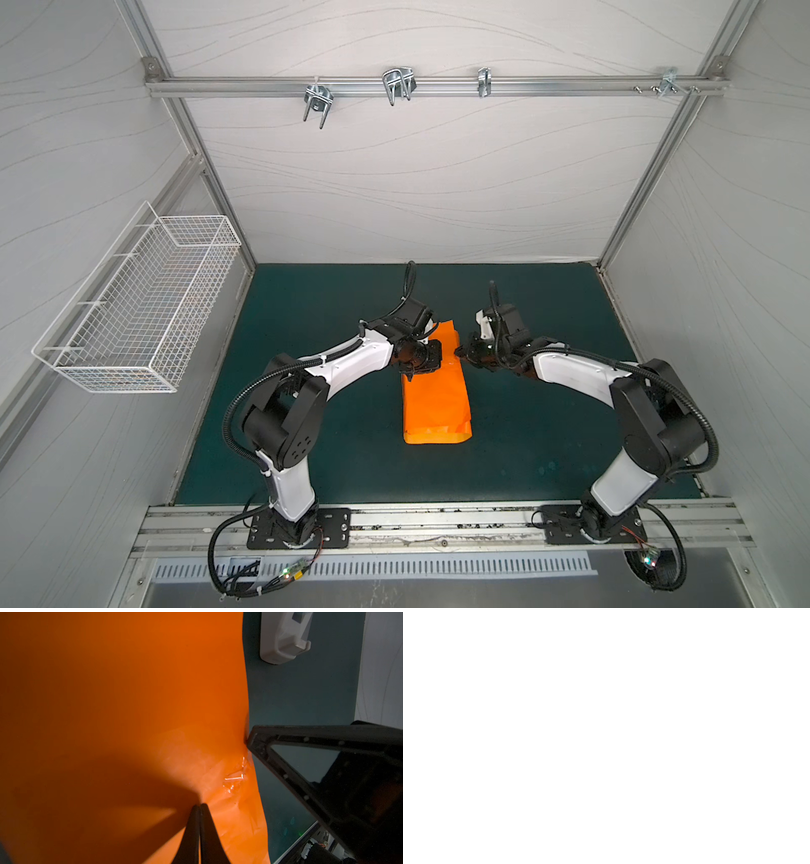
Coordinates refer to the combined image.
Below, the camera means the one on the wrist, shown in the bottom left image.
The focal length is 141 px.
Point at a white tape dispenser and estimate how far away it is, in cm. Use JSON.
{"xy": [283, 635], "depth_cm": 17.1}
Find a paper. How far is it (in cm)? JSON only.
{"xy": [130, 699], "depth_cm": 6.2}
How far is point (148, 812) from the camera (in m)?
0.08
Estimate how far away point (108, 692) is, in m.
0.06
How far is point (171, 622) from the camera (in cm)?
6.5
